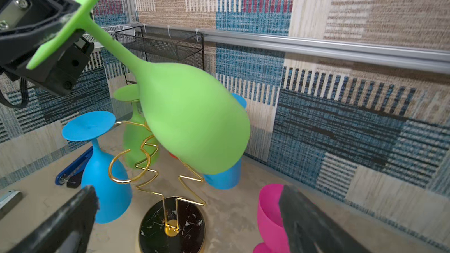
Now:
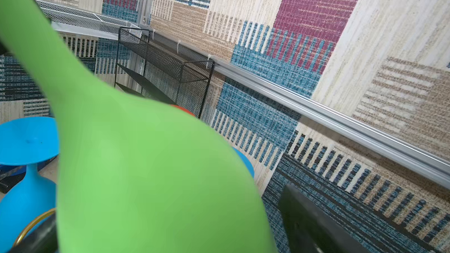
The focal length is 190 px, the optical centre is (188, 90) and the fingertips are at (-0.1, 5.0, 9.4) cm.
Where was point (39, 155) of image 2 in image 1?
[99, 132]
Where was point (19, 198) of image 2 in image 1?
[95, 164]
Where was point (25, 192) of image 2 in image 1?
[97, 160]
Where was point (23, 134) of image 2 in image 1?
[83, 125]
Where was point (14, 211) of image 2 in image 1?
[95, 173]
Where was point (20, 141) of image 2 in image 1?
[84, 129]
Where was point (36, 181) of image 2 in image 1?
[101, 153]
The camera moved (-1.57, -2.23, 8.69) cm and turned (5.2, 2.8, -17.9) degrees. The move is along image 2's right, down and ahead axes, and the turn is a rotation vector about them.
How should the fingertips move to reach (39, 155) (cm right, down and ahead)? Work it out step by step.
Same point in image 1: (99, 132)
Lens distortion: small
Corrected for the turn = (99, 132) rotated by (-5.2, -2.8, 17.9) degrees = (74, 119)
Disparity in y = 119 - 155 = -36 px
Pixels from centre = 119 - 90 = 29 px
Depth = (focal length · move down - pixels from centre · move ahead) / disparity = (190 · (-2.23) - 29 · 8.69) / (-36) = (-423.7 - 252.01) / (-36) = -675.71 / (-36) = 18.8 cm
Right of the camera ≈ -14.8 cm
Down from the camera ≈ 6.0 cm
From the fingertips = (right, down, depth) - fingertips = (-14.8, 6.0, 18.8) - (-0.1, 5.0, 9.4) = (-14.7, 1.0, 9.4) cm
Would closing now pinch that exact spot? no
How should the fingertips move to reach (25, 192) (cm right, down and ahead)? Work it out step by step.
Same point in image 1: (97, 160)
Lens distortion: small
Corrected for the turn = (97, 160) rotated by (-5.2, -2.8, 17.9) degrees = (61, 147)
Disparity in y = 147 - 192 = -45 px
Pixels from centre = 147 - 90 = 57 px
Depth = (focal length · move down - pixels from centre · move ahead) / disparity = (190 · (-2.23) - 57 · 8.69) / (-45) = (-423.7 - 495.33) / (-45) = -919.03 / (-45) = 20.4 cm
Right of the camera ≈ -17.5 cm
Down from the camera ≈ 10.3 cm
From the fingertips = (right, down, depth) - fingertips = (-17.5, 10.3, 20.4) - (-0.1, 5.0, 9.4) = (-17.4, 5.3, 11.0) cm
Would closing now pinch that exact spot? no
